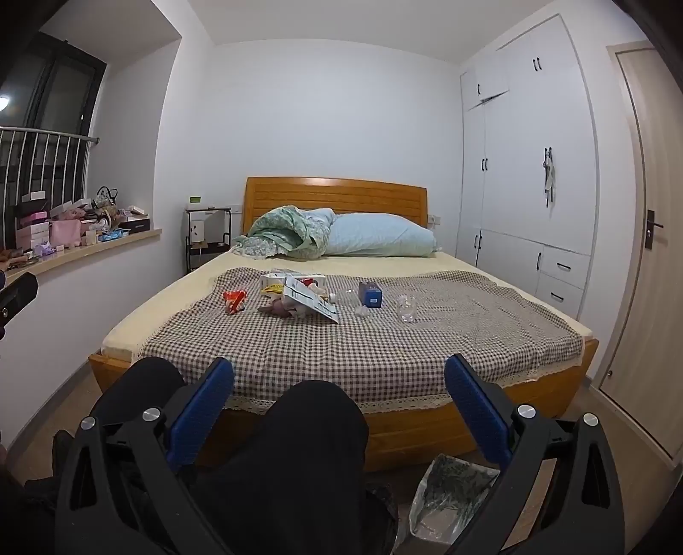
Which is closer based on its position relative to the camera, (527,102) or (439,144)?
(527,102)

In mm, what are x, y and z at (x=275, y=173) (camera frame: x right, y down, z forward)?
(-592, -1034, 2266)

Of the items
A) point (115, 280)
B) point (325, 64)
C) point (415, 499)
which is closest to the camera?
point (415, 499)

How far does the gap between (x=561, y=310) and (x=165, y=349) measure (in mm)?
1954

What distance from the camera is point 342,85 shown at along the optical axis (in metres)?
2.082

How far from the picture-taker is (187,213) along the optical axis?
204.3cm

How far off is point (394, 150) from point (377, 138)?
0.659 feet

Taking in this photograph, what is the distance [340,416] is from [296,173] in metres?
2.340

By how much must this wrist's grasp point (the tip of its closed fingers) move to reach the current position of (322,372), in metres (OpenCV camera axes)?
(-0.037, 0.148, 0.397)

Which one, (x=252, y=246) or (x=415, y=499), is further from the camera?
(x=252, y=246)

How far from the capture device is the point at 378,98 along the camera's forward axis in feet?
7.073

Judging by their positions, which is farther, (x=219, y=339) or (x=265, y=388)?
(x=219, y=339)

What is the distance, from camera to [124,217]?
4.217 ft

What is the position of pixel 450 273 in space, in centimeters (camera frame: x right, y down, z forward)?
(59.0, -5.5, 130.6)

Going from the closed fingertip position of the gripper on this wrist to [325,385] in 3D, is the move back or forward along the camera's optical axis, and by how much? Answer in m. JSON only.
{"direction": "forward", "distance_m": 0.277}

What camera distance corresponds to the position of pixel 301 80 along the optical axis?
2023mm

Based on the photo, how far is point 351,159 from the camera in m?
2.315

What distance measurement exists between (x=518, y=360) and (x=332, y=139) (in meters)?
2.363

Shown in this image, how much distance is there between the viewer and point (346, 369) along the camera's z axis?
0.535m

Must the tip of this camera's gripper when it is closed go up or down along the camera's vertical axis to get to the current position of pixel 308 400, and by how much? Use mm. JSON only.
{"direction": "down", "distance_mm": 132}

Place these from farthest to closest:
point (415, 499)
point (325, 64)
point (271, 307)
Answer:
point (325, 64), point (271, 307), point (415, 499)

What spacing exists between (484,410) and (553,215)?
6.167 feet

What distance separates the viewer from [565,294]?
1199 mm

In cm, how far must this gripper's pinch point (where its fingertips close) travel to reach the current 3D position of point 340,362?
44.2

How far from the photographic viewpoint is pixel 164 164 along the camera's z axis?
5.165 feet

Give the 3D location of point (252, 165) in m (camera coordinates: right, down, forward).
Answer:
(-0.818, -1.113, 2.213)

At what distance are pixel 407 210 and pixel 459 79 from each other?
1.847m
